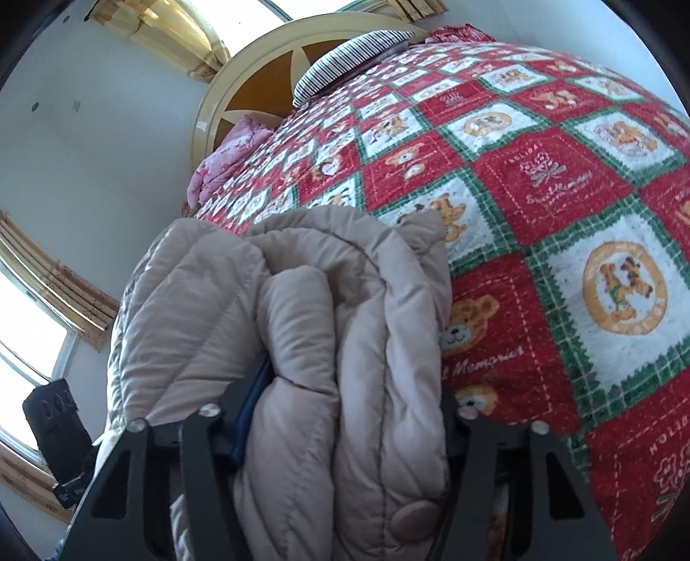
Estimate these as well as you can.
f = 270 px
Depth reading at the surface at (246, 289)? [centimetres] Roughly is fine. 12 cm
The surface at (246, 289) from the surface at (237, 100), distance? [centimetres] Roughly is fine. 167 cm
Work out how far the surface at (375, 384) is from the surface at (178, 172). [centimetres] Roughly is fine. 214 cm
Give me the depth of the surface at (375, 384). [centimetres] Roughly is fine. 8 cm
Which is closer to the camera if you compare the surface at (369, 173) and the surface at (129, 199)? the surface at (369, 173)
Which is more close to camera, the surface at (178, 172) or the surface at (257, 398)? the surface at (257, 398)
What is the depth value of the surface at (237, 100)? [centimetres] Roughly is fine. 119 cm
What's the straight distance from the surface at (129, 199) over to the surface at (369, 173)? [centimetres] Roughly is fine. 229 cm
